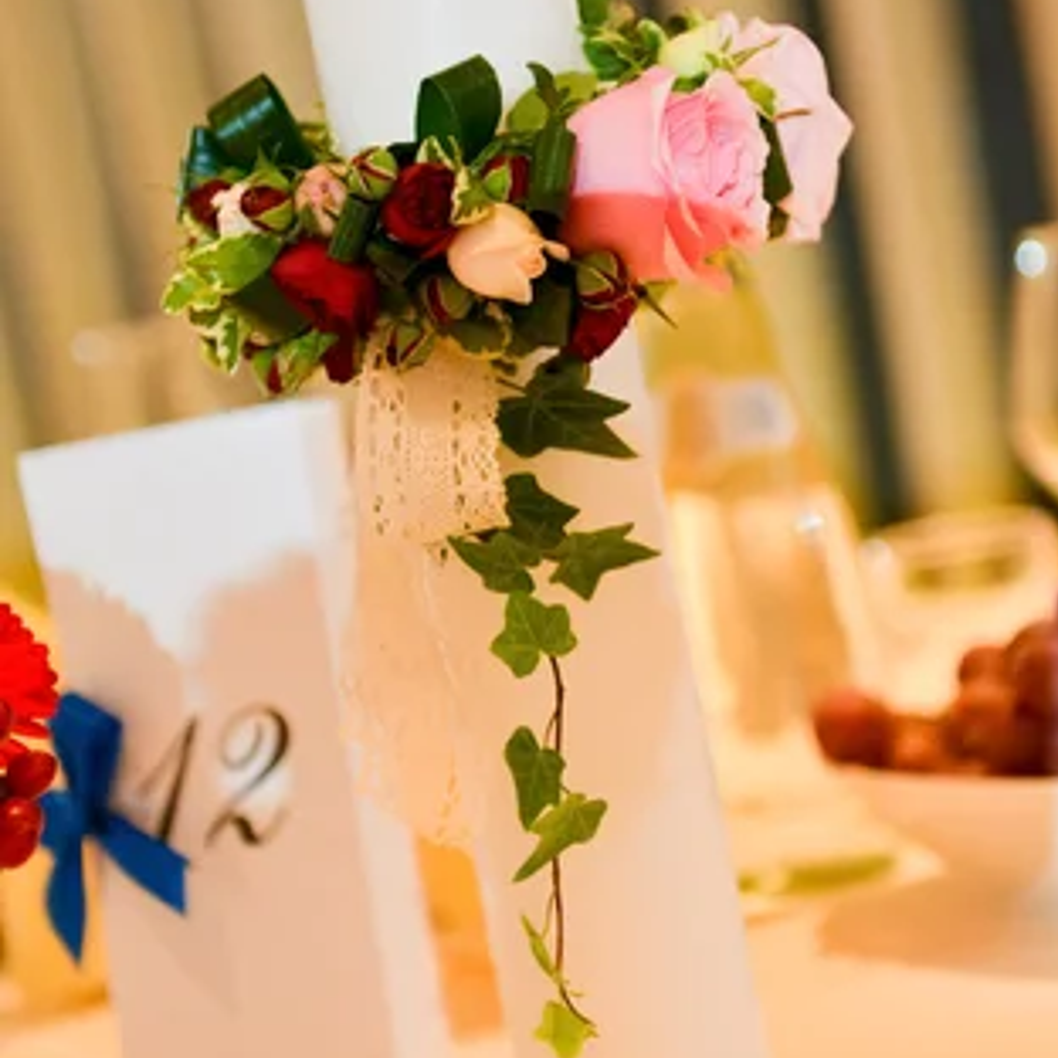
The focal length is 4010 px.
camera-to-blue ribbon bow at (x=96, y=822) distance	956 mm
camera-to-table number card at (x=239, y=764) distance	943 mm
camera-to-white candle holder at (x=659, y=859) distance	860 mm
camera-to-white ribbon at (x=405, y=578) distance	869 mm
